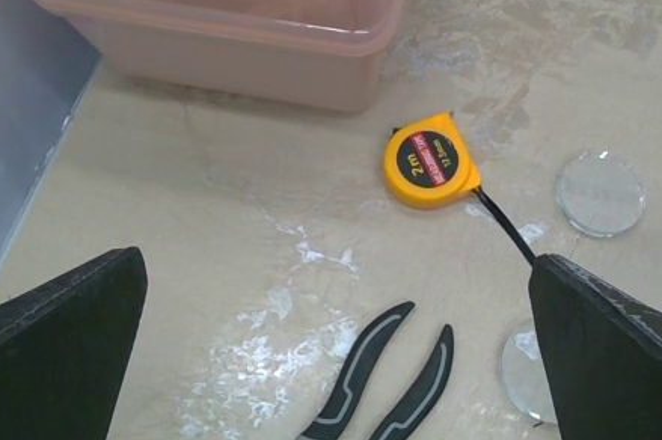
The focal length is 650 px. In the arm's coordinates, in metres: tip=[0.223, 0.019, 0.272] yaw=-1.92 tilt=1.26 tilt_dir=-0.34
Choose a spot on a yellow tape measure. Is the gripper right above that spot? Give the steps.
Yellow tape measure: pixel (430, 161)
Spot straight below the gripper: (362, 378)
Offset right in the picture ≈ 0.043 m
Offset up in the picture ≈ 0.134 m
Picture right, in the arm's axes = (cos(yaw), sin(yaw)) = (cos(-1.92), sin(-1.92)) = (-0.342, -0.940)
Picture up, in the arm's axes = (-sin(yaw), cos(yaw)) = (0.940, -0.342)
Move = offset right × picture right + offset up × picture up = 0.043 × (-0.342, -0.940) + 0.134 × (0.940, -0.342) = (0.111, -0.086) m
Goal = tip + move = (0.223, 0.019) + (0.111, -0.086) = (0.334, -0.067) m
Distance to move = √(0.111² + (-0.086)²) = 0.140 m
Lined up (within 0.02 m)? 0.140 ≥ 0.02, so no
